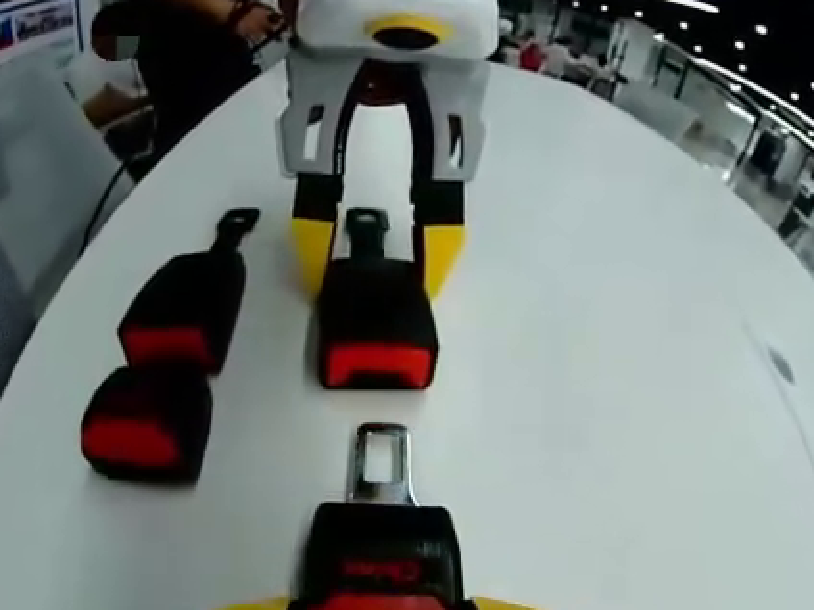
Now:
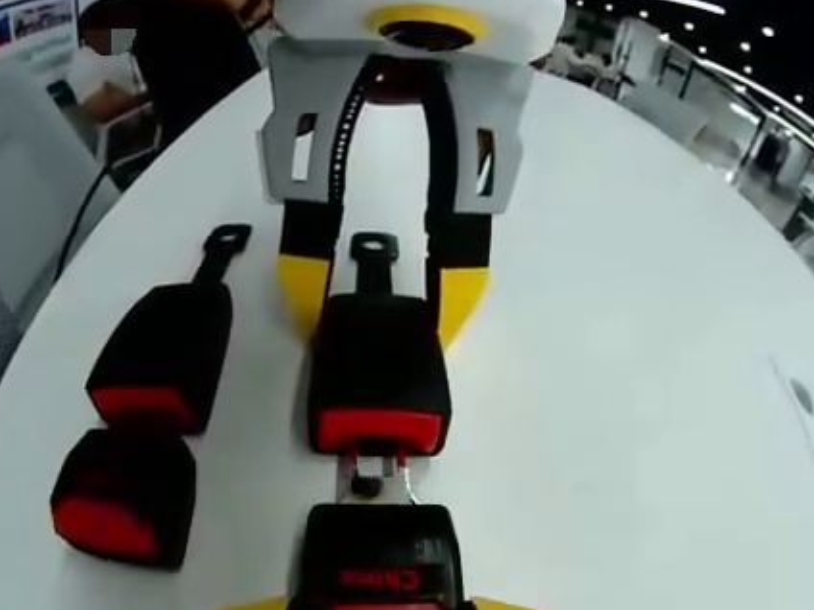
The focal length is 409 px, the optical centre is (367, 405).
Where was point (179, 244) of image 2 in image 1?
[192, 226]
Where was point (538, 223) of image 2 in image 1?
[522, 206]
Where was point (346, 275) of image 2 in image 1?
[343, 243]
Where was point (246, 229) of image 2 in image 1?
[255, 212]
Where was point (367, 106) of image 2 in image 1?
[360, 105]
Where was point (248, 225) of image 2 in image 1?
[257, 209]
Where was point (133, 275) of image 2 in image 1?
[152, 251]
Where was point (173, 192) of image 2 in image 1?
[185, 182]
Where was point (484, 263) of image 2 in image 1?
[460, 222]
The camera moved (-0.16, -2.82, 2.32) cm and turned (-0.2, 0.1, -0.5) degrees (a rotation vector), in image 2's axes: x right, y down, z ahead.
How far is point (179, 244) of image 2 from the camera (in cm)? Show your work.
Match in image 1: (192, 226)
Lens distortion: too large to triangulate
Depth by eye ≈ 24.2 cm
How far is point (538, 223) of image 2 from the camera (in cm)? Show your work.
Match in image 1: (522, 206)
Lens distortion: too large to triangulate
Depth by eye ≈ 28.5 cm
